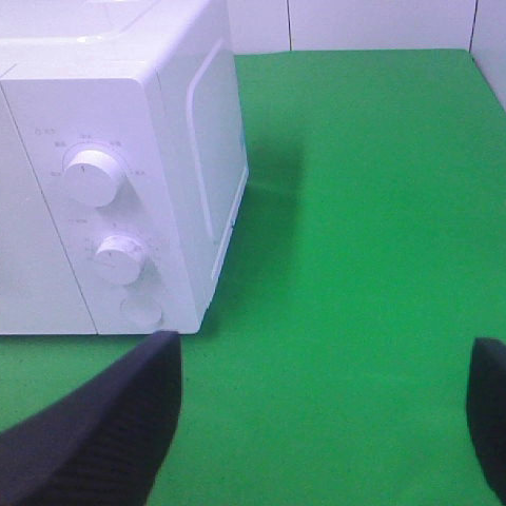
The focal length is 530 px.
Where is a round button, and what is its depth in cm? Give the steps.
Pixel: (94, 176)
Edge pixels: (81, 202), (105, 153)
Apparent size = √((105 − 81)² + (202 − 153)²) = 55 px
Real size ≈ 3.9 cm
Distance from the camera = focal length × real size ÷ apparent size = 530 × 3.9 ÷ 55 = 37.6 cm
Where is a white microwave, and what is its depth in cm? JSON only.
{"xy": [120, 166], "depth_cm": 37.2}
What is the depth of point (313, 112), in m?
0.854
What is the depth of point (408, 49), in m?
1.084
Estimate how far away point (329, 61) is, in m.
1.026
